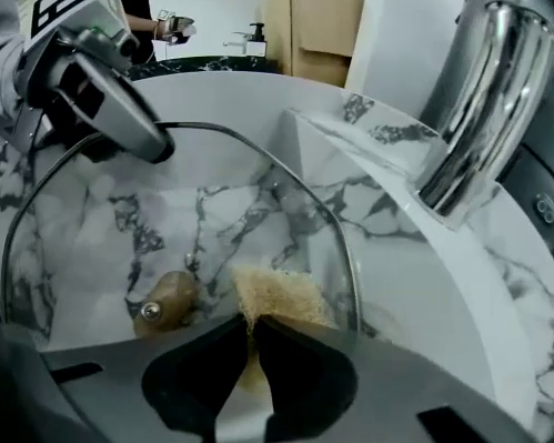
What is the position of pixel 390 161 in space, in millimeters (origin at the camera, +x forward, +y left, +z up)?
(143, -108, 57)

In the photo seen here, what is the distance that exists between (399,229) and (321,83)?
233mm

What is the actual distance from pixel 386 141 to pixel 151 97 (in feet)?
0.90

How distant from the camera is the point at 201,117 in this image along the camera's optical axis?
18.7 cm

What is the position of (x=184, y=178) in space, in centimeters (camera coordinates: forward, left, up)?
(24.1, 14.7, 7.3)

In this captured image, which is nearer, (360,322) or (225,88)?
(360,322)

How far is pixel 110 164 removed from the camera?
165 millimetres

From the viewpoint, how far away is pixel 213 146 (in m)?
0.22

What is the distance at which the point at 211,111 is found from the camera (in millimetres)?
187

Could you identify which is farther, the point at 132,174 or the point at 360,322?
the point at 132,174

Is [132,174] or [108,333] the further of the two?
[132,174]

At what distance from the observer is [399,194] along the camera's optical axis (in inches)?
4.16

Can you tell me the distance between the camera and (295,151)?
0.20 meters

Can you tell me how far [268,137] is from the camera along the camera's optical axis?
9.73 inches

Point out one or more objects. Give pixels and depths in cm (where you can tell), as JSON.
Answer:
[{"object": "chrome faucet", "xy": [483, 100]}, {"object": "yellow sponge", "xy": [279, 295], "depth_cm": 11.7}, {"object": "cardboard box", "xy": [312, 19]}, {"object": "white marble sink walls", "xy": [427, 267]}, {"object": "glass pot lid", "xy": [96, 245]}]

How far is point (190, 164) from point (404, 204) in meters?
0.26

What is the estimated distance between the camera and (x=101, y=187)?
0.18 m

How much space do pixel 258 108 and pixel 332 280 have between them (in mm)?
239
